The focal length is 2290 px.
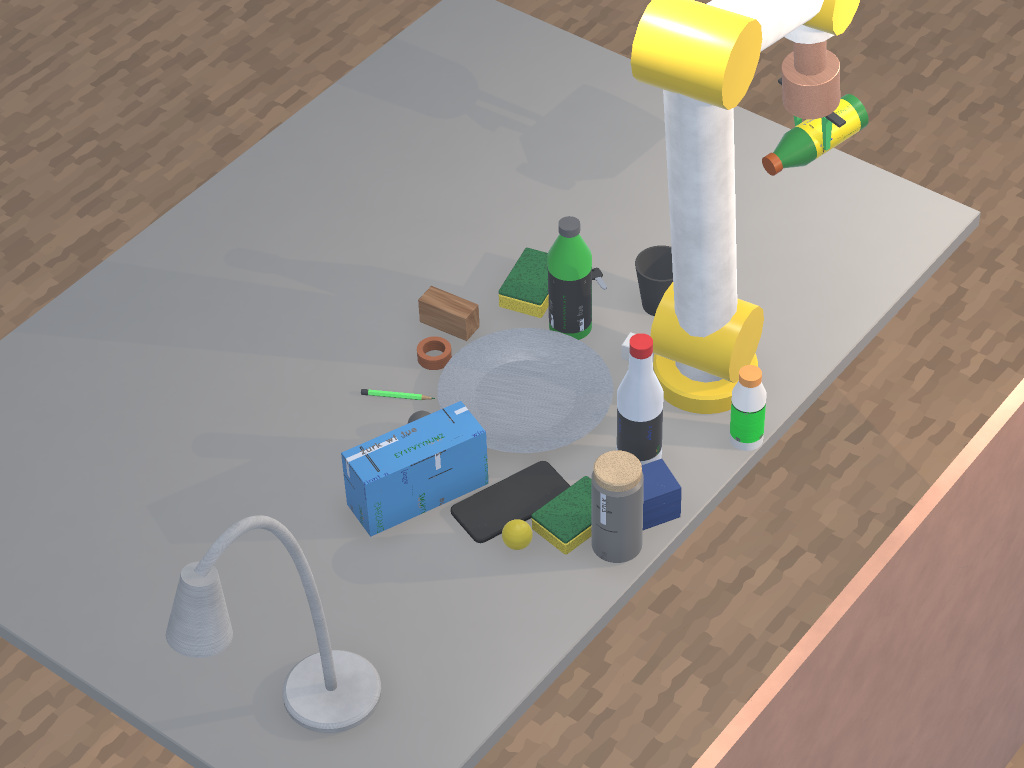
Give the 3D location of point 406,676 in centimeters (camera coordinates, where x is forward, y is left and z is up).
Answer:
(283.4, 13.0, -36.1)

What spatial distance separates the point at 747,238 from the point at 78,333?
3.228 feet

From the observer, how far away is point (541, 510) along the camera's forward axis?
2.982 meters

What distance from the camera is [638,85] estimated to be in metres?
3.651

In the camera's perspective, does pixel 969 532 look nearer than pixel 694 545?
Yes

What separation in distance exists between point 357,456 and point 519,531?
230mm

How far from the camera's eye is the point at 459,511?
3012 millimetres

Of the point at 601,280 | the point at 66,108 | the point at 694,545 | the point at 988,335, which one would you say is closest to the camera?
the point at 601,280

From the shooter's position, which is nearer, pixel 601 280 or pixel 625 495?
pixel 625 495

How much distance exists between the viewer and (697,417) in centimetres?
313.2

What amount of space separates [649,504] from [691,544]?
1.122 metres

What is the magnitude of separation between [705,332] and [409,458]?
1.428ft

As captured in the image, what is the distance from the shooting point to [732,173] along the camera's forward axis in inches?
112.29

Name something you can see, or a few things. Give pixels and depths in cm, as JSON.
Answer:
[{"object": "sponge", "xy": [566, 517], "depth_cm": 297.3}]

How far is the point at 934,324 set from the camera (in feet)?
14.577

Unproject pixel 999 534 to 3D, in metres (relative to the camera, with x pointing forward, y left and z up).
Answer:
(3.052, -0.648, -0.200)

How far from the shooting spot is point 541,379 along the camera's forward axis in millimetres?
3186

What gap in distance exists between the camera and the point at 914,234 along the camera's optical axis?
3383 millimetres
